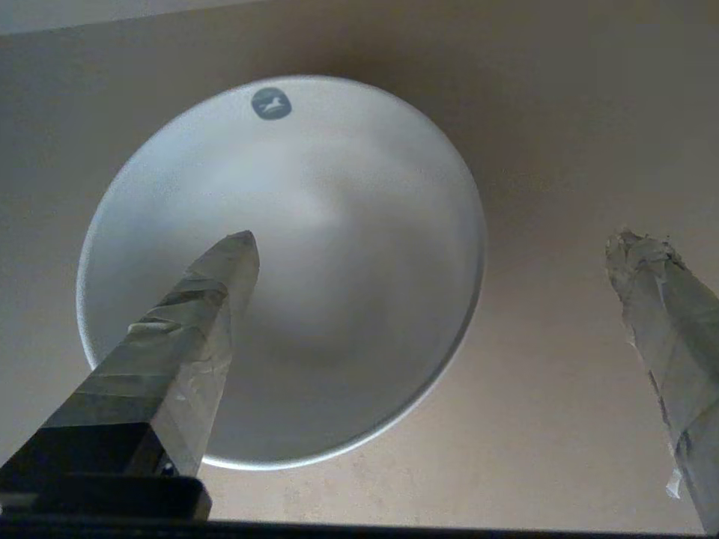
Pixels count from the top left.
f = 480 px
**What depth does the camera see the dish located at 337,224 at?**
Roughly 188 millimeters from the viewpoint.

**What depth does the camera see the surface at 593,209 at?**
Roughly 182 millimeters from the viewpoint.

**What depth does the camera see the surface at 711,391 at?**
Roughly 75 millimeters from the viewpoint.

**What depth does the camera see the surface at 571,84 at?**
Roughly 203 millimeters from the viewpoint.

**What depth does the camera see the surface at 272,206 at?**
Roughly 182 millimeters from the viewpoint.

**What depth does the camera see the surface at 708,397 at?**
Roughly 75 millimeters from the viewpoint.

